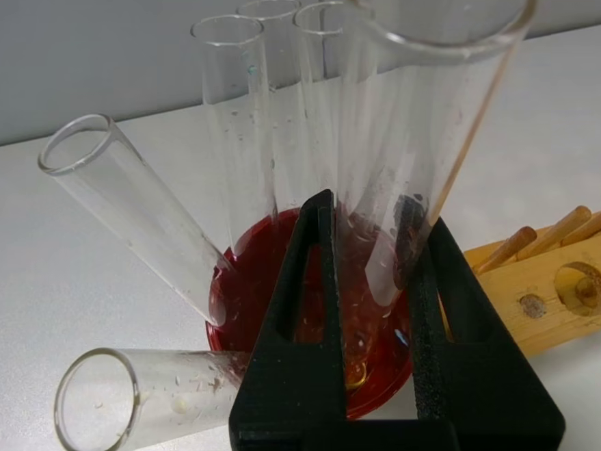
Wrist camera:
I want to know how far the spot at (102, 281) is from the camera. 26.3 cm.
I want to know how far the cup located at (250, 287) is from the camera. 16.5 cm.
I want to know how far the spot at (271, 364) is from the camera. 7.9 cm.
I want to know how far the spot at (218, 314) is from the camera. 15.9 cm.
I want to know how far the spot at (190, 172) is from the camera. 29.3 cm.
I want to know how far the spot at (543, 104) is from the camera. 31.3 cm.
